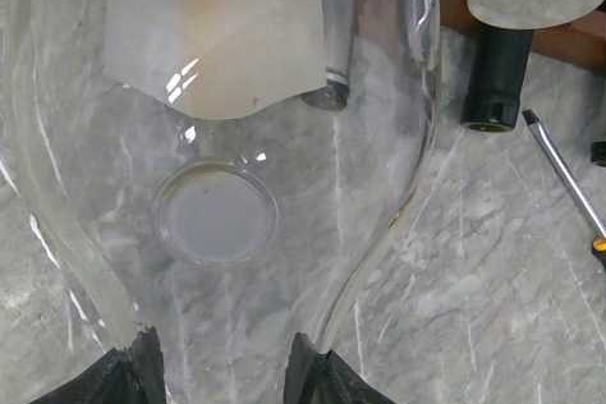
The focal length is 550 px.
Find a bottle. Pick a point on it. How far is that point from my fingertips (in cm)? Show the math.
Where the fingertips would meet: pixel (231, 348), depth ≈ 14.9 cm
Bottle: pixel (501, 53), depth ≈ 29.5 cm
Forward = object depth − fingertip depth = 29.5 − 14.9 = 14.6 cm
Right of the fingertips ≈ 14.0 cm
Down from the fingertips ≈ -14.2 cm
Total distance = √(forward² + right² + down²) = √(14.6² + 14.0² + (-14.2)²) = 24.7 cm
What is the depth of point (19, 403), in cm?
27.2
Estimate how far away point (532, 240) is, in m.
0.35
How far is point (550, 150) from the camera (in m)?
0.35
